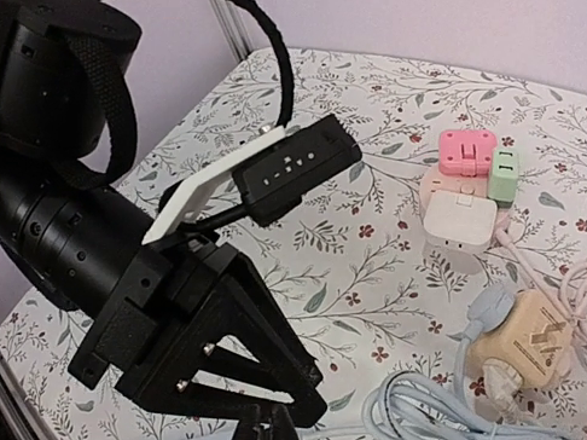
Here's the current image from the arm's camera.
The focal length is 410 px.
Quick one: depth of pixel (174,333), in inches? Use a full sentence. In this image, the depth of pixel (174,333) is roughly 5.8 in.
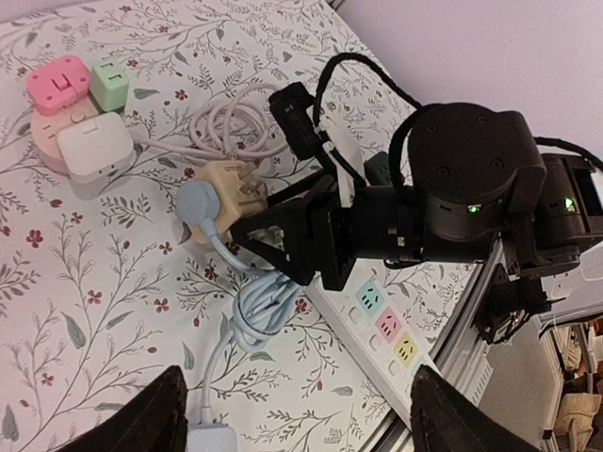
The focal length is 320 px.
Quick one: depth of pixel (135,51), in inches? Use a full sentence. In this image, the depth of pixel (135,51) is roughly 13.5 in.
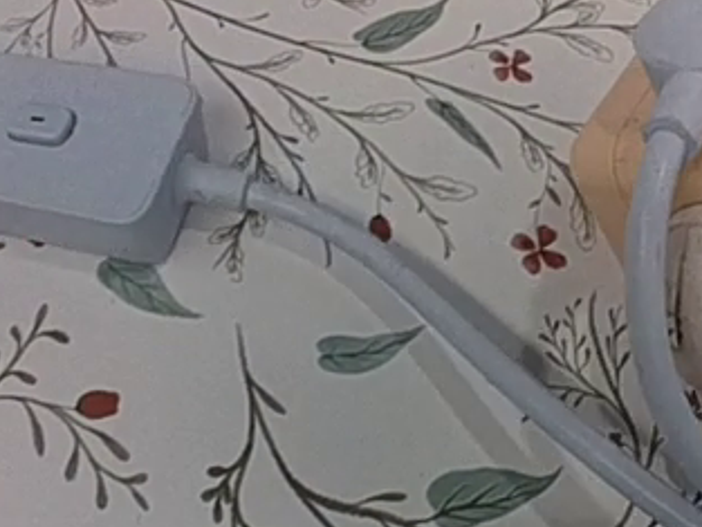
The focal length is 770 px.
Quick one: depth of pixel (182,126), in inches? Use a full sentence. In this image, the depth of pixel (182,126) is roughly 7.4 in.
